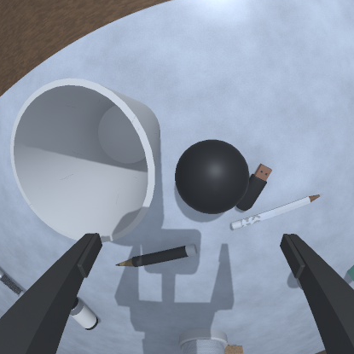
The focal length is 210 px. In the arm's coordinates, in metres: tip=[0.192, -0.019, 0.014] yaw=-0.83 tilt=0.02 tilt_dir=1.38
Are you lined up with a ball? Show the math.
Ball: at (212, 177)
Going straight down, the gripper lands at: (192, 187)
Offset right in the image ≈ 0.012 m
Offset up in the image ≈ 0.008 m
Image right, in the arm's axes = (cos(yaw), sin(yaw)) = (cos(-0.83), sin(-0.83)) = (0.675, -0.738)
Image up, in the arm's axes = (-sin(yaw), cos(yaw)) = (0.738, 0.675)
Move = offset right × image right + offset up × image up = 0.012 × (0.675, -0.738) + 0.008 × (0.738, 0.675) = (0.014, -0.003) m
Target = tip + move = (0.192, -0.019) + (0.014, -0.003) = (0.206, -0.022) m
Distance to move = √(0.014² + (-0.003)²) = 0.014 m
Lined up (within 0.02 m)? 0.014 < 0.02, so yes
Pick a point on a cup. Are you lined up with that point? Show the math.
Cup: at (85, 158)
Going straight down, the gripper lands at: (192, 187)
Offset right in the image ≈ -0.086 m
Offset up in the image ≈ 0.015 m
Image right, in the arm's axes = (cos(yaw), sin(yaw)) = (cos(-0.83), sin(-0.83)) = (0.675, -0.738)
Image up, in the arm's axes = (-sin(yaw), cos(yaw)) = (0.738, 0.675)
Move = offset right × image right + offset up × image up = -0.086 × (0.675, -0.738) + 0.015 × (0.738, 0.675) = (-0.047, 0.074) m
Target = tip + move = (0.192, -0.019) + (-0.047, 0.074) = (0.145, 0.055) m
Distance to move = √((-0.047)² + 0.074²) = 0.088 m
Lined up (within 0.02 m)? 0.088 ≥ 0.02, so no
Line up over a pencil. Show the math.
Pencil: at (274, 212)
Going straight down, the gripper lands at: (192, 187)
Offset right in the image ≈ 0.081 m
Offset up in the image ≈ -0.048 m
Image right, in the arm's axes = (cos(yaw), sin(yaw)) = (cos(-0.83), sin(-0.83)) = (0.675, -0.738)
Image up, in the arm's axes = (-sin(yaw), cos(yaw)) = (0.738, 0.675)
Move = offset right × image right + offset up × image up = 0.081 × (0.675, -0.738) + (-0.048) × (0.738, 0.675) = (0.019, -0.092) m
Target = tip + move = (0.192, -0.019) + (0.019, -0.092) = (0.211, -0.111) m
Distance to move = √(0.019² + (-0.092)²) = 0.094 m
Lined up to begin with (within 0.02 m)? 0.094 ≥ 0.02, so no
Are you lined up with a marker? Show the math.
Marker: at (160, 256)
Going straight down, the gripper lands at: (192, 187)
Offset right in the image ≈ -0.035 m
Offset up in the image ≈ -0.102 m
Image right, in the arm's axes = (cos(yaw), sin(yaw)) = (cos(-0.83), sin(-0.83)) = (0.675, -0.738)
Image up, in the arm's axes = (-sin(yaw), cos(yaw)) = (0.738, 0.675)
Move = offset right × image right + offset up × image up = -0.035 × (0.675, -0.738) + (-0.102) × (0.738, 0.675) = (-0.099, -0.043) m
Target = tip + move = (0.192, -0.019) + (-0.099, -0.043) = (0.093, -0.062) m
Distance to move = √((-0.099)² + (-0.043)²) = 0.108 m
Lined up (within 0.02 m)? 0.108 ≥ 0.02, so no
